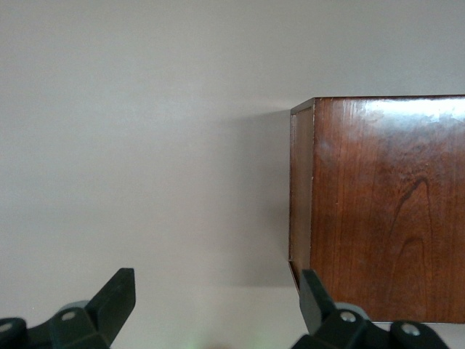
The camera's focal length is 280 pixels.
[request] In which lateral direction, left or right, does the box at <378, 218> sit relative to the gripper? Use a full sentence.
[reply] The side of the gripper that the box at <378, 218> is on is the right.
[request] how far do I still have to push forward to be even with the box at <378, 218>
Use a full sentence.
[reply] Only counting the approach direction, the box at <378, 218> is forward of the fingertip plane by 24.5 centimetres.
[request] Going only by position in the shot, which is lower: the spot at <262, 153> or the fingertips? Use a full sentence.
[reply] The fingertips are lower in the shot.
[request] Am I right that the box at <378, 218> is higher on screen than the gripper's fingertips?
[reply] Yes.
